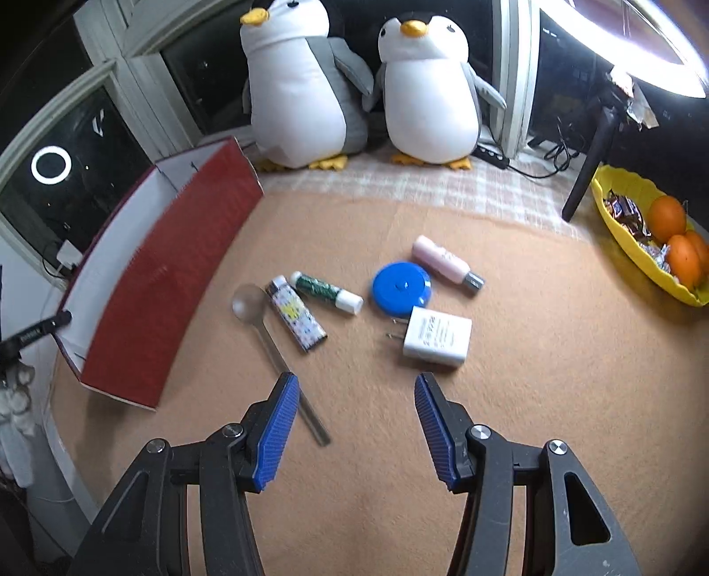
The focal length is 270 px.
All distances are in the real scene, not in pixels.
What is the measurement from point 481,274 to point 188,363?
305mm

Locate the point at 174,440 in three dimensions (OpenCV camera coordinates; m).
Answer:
(-0.182, 0.133, 0.205)

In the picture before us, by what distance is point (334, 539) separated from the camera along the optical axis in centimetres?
15.1

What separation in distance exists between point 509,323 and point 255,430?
0.212 metres

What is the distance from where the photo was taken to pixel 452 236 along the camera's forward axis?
260mm

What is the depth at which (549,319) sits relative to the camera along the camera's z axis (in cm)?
20.2

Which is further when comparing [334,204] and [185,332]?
[334,204]

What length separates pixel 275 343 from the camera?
0.780 feet

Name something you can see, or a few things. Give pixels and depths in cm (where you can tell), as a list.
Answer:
- white charger (437,337): 19.2 cm
- clear spoon (266,330)
- blue tape measure (402,289): 22.6 cm
- pink tube (446,265): 22.7 cm
- patterned lighter (296,319): 23.4 cm
- green glue stick (326,293): 23.7 cm

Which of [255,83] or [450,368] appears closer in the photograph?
[450,368]

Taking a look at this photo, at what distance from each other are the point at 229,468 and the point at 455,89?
1.186 ft

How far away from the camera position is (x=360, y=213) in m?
0.296

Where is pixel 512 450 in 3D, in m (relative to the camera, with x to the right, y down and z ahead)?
(0.047, 0.043, 0.064)

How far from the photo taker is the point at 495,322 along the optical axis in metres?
0.212

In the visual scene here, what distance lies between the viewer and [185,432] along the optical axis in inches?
8.20

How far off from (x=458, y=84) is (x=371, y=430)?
1.177 ft

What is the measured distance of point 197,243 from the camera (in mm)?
257

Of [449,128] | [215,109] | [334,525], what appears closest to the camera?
[334,525]
